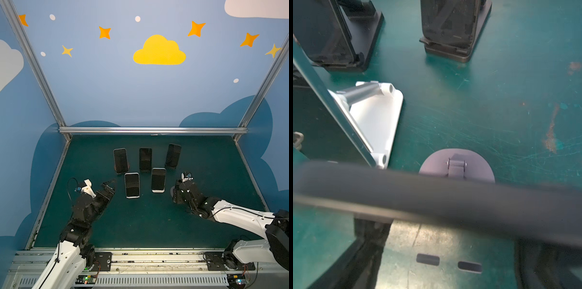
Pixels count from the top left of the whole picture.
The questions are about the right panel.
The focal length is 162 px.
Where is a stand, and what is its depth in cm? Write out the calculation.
Pixel: (480, 165)
Edges: (425, 159), (490, 167)
Apparent span = sqrt((490 - 425)^2 + (167 - 159)^2) = 65 px
True span: about 7.2 cm
Distance from the camera = focal length * true span / apparent span = 162 * 7.2 / 65 = 17.9 cm
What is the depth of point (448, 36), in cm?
20.8
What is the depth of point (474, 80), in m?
0.217
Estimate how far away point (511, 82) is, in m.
0.210
